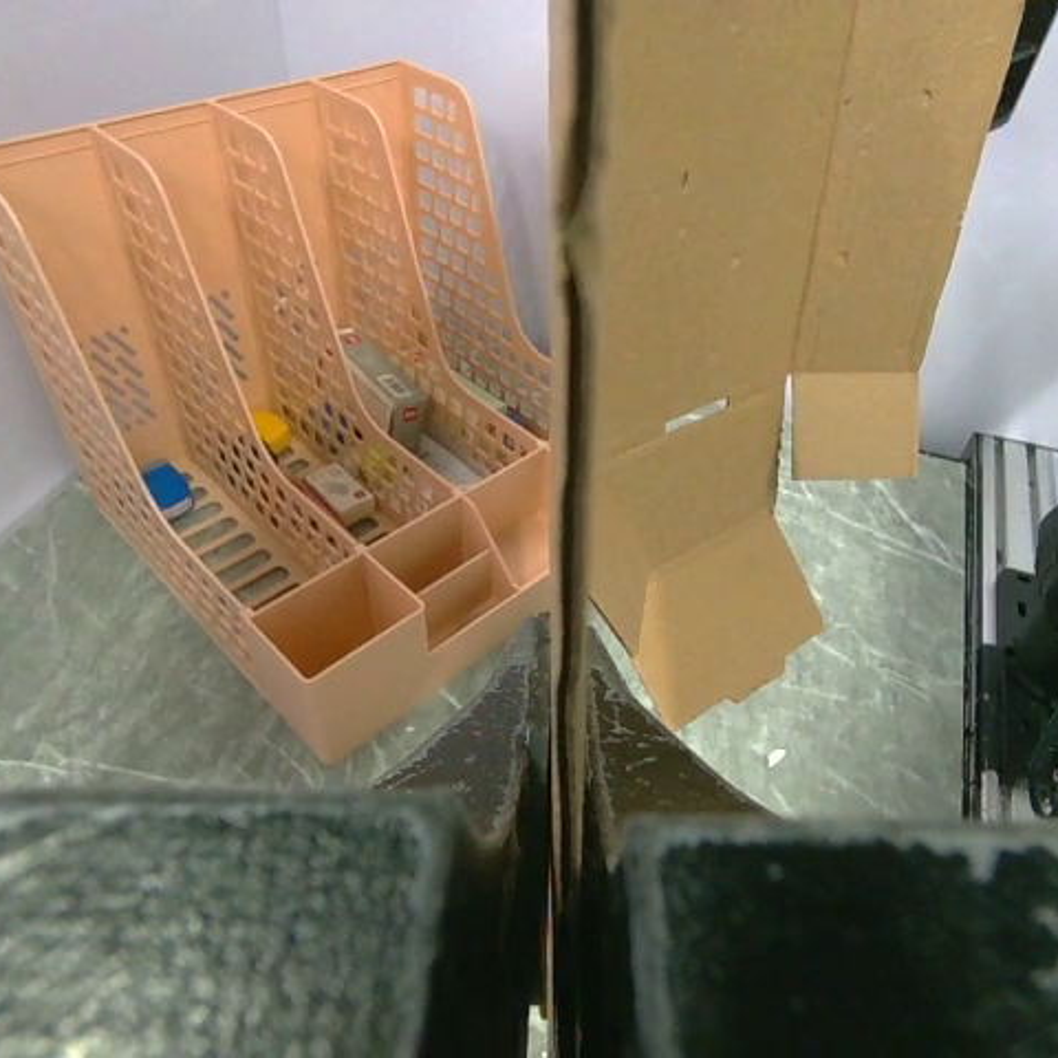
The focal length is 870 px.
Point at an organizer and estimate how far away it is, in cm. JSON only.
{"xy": [232, 263], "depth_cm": 65.3}
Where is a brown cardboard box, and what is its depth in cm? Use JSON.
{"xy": [761, 230], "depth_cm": 25.3}
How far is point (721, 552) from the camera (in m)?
0.312
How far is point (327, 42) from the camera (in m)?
0.779
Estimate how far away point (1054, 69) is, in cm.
61.4
